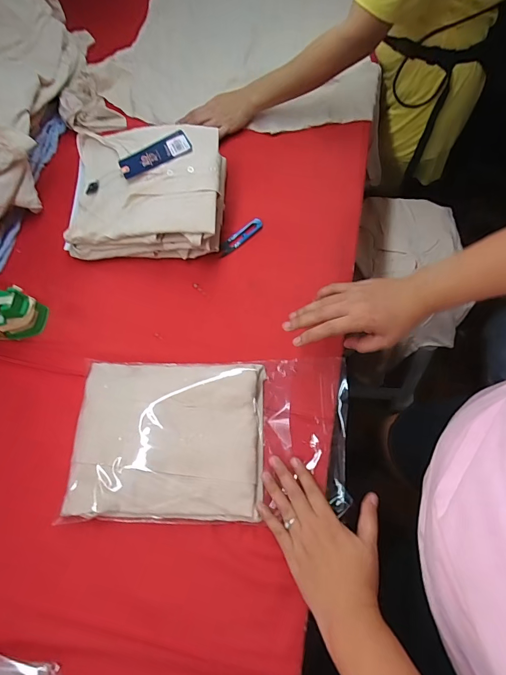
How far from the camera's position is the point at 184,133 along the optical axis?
0.620 meters

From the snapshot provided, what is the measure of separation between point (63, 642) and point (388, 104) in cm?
118.0

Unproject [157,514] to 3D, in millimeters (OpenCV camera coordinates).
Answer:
(-123, 226, 470)

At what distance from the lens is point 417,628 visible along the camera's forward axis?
93.6cm

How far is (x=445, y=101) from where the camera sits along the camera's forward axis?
0.839 metres

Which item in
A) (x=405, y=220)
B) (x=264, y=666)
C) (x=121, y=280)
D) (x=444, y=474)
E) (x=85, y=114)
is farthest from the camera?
(x=405, y=220)

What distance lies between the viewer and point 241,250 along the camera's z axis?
64.2 centimetres

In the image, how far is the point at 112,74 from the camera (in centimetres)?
81.2

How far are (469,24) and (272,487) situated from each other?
36.40 inches

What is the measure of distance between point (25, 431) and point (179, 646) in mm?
349

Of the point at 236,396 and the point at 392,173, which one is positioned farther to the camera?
the point at 392,173

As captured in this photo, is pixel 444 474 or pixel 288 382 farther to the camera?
pixel 288 382

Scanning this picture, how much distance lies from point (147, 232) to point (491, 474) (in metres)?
0.536

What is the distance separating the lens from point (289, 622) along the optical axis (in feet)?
1.416

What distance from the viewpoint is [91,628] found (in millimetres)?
433

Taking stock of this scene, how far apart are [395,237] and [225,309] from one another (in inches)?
19.34

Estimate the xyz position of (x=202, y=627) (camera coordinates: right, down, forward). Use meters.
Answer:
(-0.059, 0.341, 0.432)

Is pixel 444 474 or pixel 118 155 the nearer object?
pixel 444 474

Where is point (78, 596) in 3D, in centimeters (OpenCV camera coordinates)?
(-21.2, 31.5, 44.6)

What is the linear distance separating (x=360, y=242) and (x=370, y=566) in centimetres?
67.0

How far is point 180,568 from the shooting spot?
456mm

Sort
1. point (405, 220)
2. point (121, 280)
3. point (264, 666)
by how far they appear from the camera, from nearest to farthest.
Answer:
point (264, 666), point (121, 280), point (405, 220)

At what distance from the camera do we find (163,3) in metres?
0.941
